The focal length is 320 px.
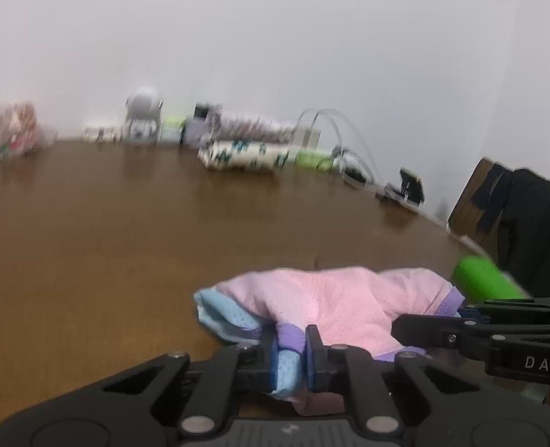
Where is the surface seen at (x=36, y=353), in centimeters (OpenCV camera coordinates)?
(-15.8, 7.8, 14.7)

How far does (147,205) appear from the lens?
1.222 ft

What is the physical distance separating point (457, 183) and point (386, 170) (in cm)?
41.7

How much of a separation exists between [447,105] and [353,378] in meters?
1.190

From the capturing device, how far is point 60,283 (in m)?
0.212

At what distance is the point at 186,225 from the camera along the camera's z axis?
0.344m

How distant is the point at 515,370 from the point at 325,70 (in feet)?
2.792

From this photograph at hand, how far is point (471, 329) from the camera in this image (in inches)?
5.58

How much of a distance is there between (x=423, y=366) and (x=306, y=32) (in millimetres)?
864

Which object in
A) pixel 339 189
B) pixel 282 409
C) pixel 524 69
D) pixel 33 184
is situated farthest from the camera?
pixel 524 69

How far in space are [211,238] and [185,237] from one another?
28 mm

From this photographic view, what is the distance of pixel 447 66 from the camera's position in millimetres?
897

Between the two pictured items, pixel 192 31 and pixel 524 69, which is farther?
pixel 524 69

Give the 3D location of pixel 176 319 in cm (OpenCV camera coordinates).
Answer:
(-7.3, 6.8, 21.3)

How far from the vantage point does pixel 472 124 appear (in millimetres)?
1051

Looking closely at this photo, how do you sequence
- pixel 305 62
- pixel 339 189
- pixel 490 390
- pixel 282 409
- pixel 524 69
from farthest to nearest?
pixel 524 69
pixel 305 62
pixel 339 189
pixel 282 409
pixel 490 390

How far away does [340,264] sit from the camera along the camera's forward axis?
338mm

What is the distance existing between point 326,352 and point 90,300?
0.630ft

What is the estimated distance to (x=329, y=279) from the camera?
0.187 m

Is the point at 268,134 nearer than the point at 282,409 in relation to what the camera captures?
No

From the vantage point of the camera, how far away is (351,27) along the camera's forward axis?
0.755 meters

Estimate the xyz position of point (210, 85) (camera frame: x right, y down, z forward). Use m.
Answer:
(-0.163, -0.349, 0.730)

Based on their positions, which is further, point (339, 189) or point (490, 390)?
point (339, 189)
